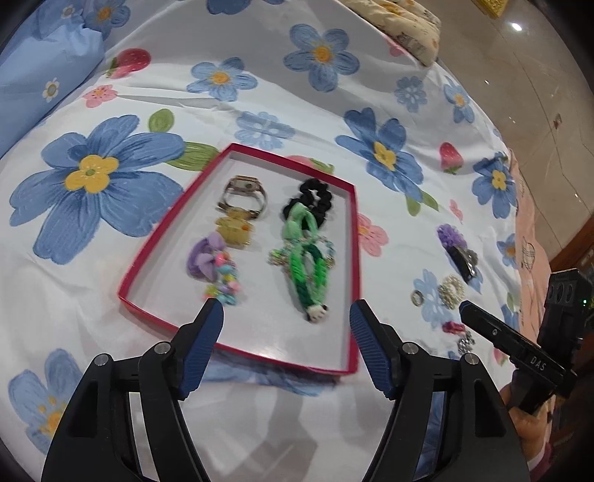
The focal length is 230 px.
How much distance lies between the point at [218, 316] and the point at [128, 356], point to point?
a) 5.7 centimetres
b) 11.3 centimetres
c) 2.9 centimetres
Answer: b)
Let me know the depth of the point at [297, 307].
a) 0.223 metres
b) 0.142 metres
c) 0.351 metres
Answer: a)
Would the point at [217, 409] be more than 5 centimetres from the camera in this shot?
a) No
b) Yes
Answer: b)
